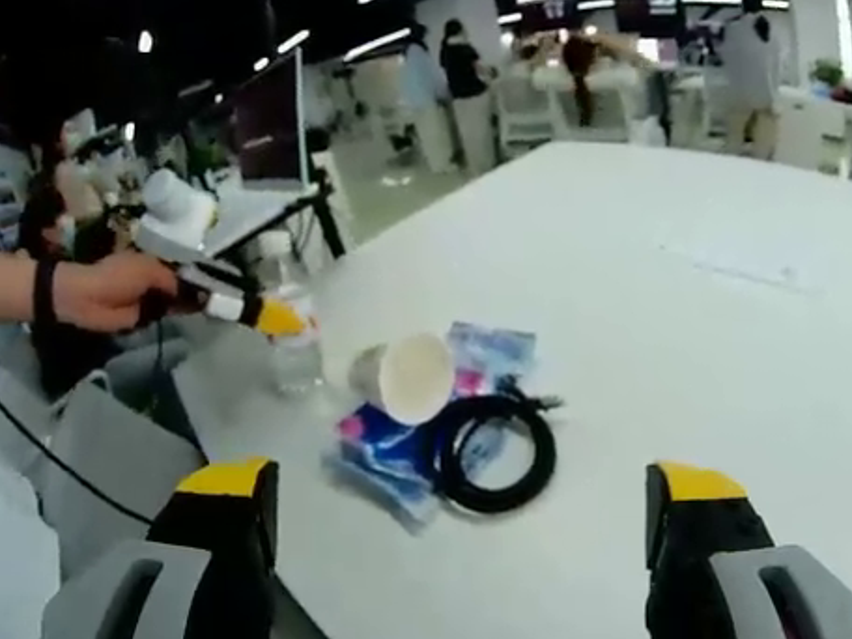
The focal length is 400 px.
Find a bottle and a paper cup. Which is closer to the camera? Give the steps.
Bottle: pixel (281, 275), depth ≈ 36.0 cm
Paper cup: pixel (406, 374), depth ≈ 29.4 cm
Comparison: 29.4 < 36.0
Closer to the camera: paper cup
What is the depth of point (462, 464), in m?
0.289
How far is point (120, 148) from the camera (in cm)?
271.1
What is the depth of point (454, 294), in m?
0.528
